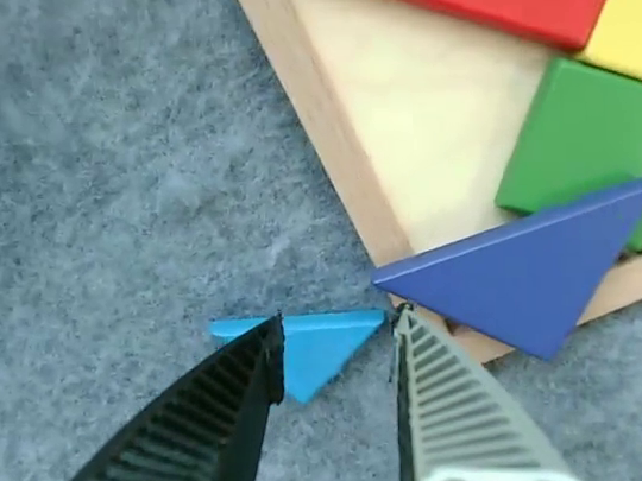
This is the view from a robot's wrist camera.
[INFO] range to pixel [636, 473] (mm): 150
[INFO] depth reading for pixel [282, 314] (mm): 152
[INFO] pixel [45, 42] distance from viewpoint (mm): 144
[INFO] distance from camera to pixel [348, 462] (mm): 160
[INFO] farther object (pixel [580, 97] | pixel [190, 255]): pixel [190, 255]
[INFO] distance pixel [190, 255] to pixel [636, 473] (mm): 139
